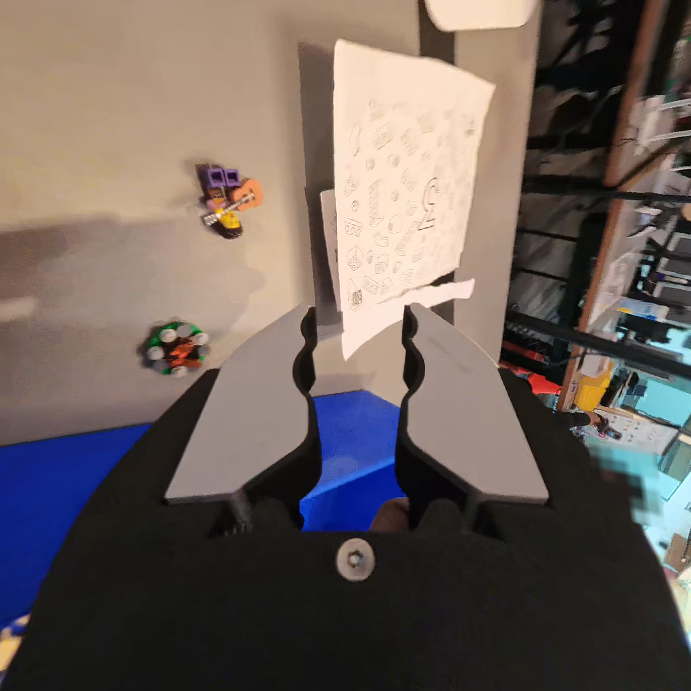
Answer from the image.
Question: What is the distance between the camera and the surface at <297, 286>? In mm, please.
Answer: About 241 mm.

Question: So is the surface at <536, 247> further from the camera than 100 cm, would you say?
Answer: Yep

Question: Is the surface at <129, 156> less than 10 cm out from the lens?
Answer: Nope

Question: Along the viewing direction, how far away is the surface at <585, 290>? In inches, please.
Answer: The surface at <585, 290> sits about 58.5 in away.

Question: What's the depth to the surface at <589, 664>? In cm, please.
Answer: It's 4.1 cm away.

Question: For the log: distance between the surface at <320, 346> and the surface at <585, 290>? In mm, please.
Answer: 1687 mm or so.

